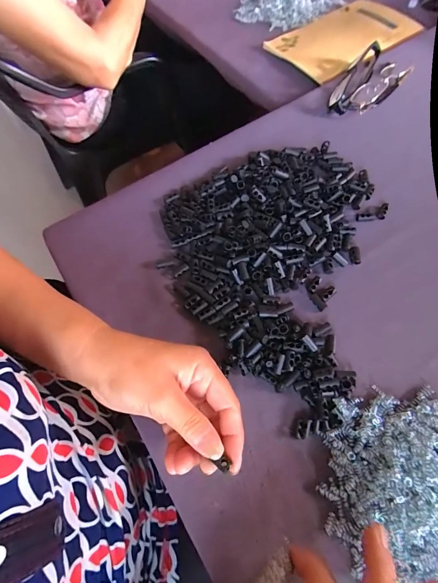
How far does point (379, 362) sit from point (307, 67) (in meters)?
0.455

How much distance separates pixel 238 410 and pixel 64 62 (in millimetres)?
569

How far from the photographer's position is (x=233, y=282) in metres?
0.330

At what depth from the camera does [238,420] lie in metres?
0.234

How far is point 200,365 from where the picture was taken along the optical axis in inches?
9.44

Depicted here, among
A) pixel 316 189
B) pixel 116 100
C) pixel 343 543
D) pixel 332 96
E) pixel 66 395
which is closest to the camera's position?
pixel 343 543

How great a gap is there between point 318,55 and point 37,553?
0.663 m

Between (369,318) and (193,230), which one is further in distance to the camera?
(193,230)

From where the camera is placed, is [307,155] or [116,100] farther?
[116,100]

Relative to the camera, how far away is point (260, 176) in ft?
1.187

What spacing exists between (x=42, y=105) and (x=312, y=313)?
2.184ft

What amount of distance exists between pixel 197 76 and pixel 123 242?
485 millimetres

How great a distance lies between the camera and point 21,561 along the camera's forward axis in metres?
0.165

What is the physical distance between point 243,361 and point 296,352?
49 millimetres

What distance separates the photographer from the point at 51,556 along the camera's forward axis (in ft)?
0.597

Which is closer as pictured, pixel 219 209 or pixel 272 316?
pixel 272 316

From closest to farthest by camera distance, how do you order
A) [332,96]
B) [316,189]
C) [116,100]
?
[316,189] < [332,96] < [116,100]

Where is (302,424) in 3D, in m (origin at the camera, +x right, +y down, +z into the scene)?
(0.071, 0.114, 0.273)

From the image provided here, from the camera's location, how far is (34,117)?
2.153ft

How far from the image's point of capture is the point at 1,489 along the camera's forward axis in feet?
0.552

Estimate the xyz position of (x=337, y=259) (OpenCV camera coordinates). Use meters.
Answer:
(0.124, -0.033, 0.333)

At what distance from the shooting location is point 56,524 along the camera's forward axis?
191mm

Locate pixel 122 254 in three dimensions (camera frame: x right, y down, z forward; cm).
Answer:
(-11.0, -4.3, 36.1)
